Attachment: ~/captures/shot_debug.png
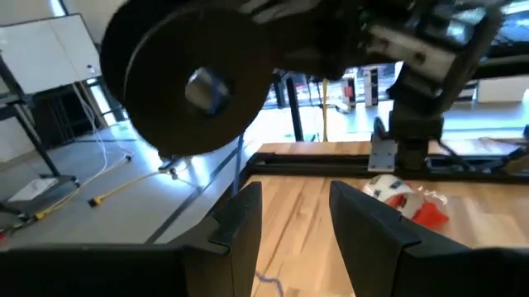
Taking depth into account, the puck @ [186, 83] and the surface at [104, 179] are 3.21 metres apart.
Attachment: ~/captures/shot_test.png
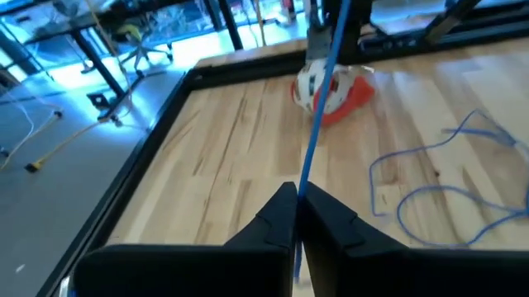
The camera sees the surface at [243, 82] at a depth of 0.60 metres.
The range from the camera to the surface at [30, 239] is 1.59 metres.
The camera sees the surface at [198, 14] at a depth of 3.26 metres.
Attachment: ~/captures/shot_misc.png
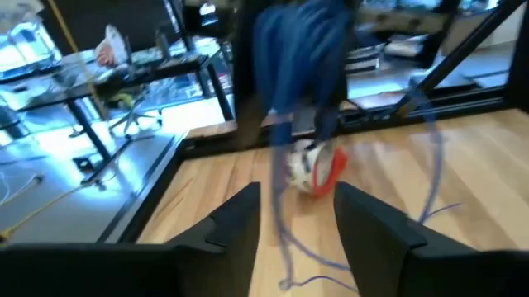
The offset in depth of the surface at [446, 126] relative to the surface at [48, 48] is -2.28 metres.
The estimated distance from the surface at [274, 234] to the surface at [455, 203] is 0.26 metres.
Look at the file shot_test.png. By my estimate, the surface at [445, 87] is 0.42 metres from the camera.
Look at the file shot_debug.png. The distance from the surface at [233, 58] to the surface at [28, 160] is 4.76 metres.
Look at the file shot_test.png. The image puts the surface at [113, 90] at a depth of 2.66 metres.
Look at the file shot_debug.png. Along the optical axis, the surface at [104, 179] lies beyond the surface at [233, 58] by 2.70 metres.
